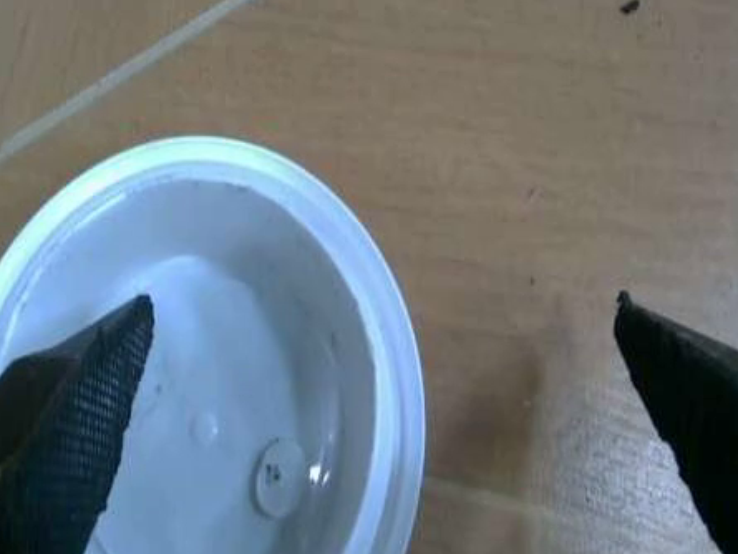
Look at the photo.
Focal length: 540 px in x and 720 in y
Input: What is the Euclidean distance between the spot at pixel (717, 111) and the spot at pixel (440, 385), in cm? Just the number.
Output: 10.5
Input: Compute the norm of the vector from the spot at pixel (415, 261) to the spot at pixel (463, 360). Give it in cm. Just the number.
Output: 2.4
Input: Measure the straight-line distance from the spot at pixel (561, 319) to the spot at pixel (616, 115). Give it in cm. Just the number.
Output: 5.2
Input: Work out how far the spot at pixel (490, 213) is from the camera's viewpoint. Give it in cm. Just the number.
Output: 15.6
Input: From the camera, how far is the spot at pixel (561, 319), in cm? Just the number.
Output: 15.0
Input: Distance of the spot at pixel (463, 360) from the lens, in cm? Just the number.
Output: 14.5
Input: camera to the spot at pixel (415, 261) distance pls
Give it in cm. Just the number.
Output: 15.1
